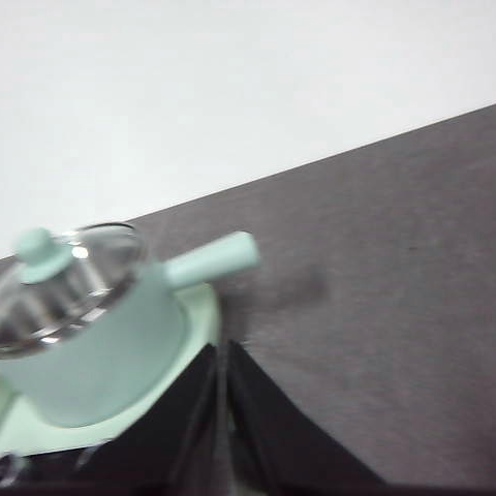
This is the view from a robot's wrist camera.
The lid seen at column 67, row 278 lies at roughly 37 cm from the camera.
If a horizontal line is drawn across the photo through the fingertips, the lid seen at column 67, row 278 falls above it.
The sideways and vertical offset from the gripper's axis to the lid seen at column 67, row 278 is 12 cm to the left and 9 cm down.
